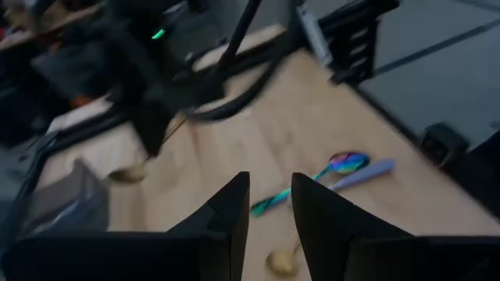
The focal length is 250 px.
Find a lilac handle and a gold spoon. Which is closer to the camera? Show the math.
Lilac handle: pixel (379, 168), depth ≈ 36.9 cm
Gold spoon: pixel (280, 261), depth ≈ 31.7 cm
Comparison: 31.7 < 36.9
Closer: gold spoon
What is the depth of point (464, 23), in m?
1.939
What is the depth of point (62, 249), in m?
0.034
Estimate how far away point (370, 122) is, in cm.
44.5
